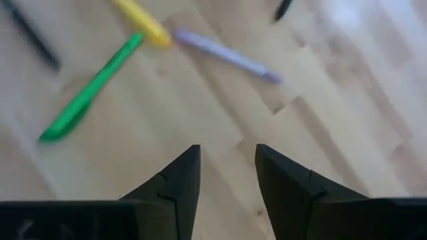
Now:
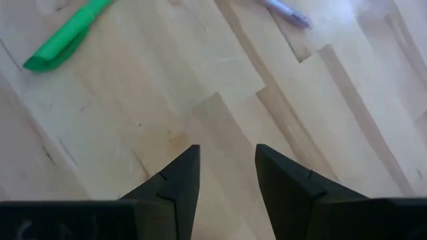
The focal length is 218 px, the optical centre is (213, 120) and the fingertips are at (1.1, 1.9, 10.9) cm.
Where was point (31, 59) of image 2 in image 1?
[45, 133]
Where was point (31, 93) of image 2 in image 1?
[44, 160]
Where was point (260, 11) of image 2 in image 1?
[236, 73]
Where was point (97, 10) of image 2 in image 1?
[98, 87]
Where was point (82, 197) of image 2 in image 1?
out of view
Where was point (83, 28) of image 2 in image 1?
[87, 102]
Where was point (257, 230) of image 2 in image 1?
out of view
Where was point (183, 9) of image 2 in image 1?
[169, 77]
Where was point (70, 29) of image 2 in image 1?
[76, 105]
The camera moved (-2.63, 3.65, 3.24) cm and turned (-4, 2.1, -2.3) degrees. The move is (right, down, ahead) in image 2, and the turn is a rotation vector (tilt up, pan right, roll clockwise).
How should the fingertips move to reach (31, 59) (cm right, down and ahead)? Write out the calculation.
Same point in image 1: (45, 133)
Lens distortion: small
With the camera's turn undone = (45, 133) rotated by (4, -2.1, 2.3) degrees = (32, 111)
Disparity in y = 111 − 59 = 52 px
Pixels from centre = 111 − 120 = -9 px
Depth = (focal length × move down − pixels from centre × move ahead) ÷ disparity = (218 × 3.65 − (-9) × 3.24) ÷ 52 = (795.7 − (-29.16)) ÷ 52 = 824.86 ÷ 52 = 15.9 cm
Right of the camera ≈ -13.5 cm
Down from the camera ≈ -4.5 cm
From the fingertips = (right, down, depth) − fingertips = (-13.5, -4.5, 15.9) − (1.1, 1.9, 10.9) = (-14.6, -6.4, 5.0) cm
Between the fingers? no
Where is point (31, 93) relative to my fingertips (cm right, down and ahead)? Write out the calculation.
Same point in image 1: (44, 160)
Lens distortion: small
With the camera's turn undone = (44, 160) rotated by (4, -2.1, 2.3) degrees = (31, 138)
Disparity in y = 138 − 93 = 45 px
Pixels from centre = 138 − 120 = 18 px
Depth = (focal length × move down − pixels from centre × move ahead) ÷ disparity = (218 × 3.65 − 18 × 3.24) ÷ 45 = (795.7 − 58.32) ÷ 45 = 737.38 ÷ 45 = 16.4 cm
Right of the camera ≈ -13.9 cm
Down from the camera ≈ -2.1 cm
From the fingertips = (right, down, depth) − fingertips = (-13.9, -2.1, 16.4) − (1.1, 1.9, 10.9) = (-15.0, -4.0, 5.5) cm
Between the fingers? no
